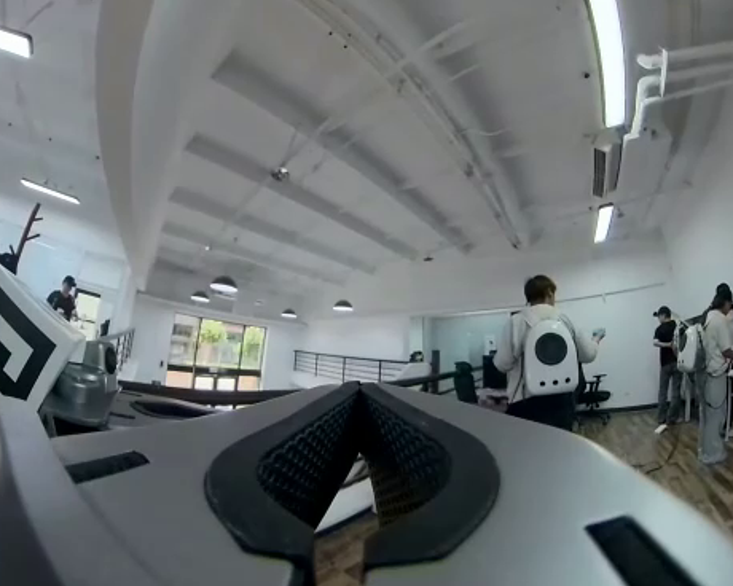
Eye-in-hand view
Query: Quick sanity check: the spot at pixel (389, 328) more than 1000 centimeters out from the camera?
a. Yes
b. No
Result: b.
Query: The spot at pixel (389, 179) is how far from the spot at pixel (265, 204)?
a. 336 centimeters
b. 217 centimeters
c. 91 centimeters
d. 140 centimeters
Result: b.
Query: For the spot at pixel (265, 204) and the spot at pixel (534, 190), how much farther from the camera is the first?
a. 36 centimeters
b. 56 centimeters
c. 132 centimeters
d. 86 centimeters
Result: d.
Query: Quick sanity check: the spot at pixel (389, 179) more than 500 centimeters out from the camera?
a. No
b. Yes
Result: a.
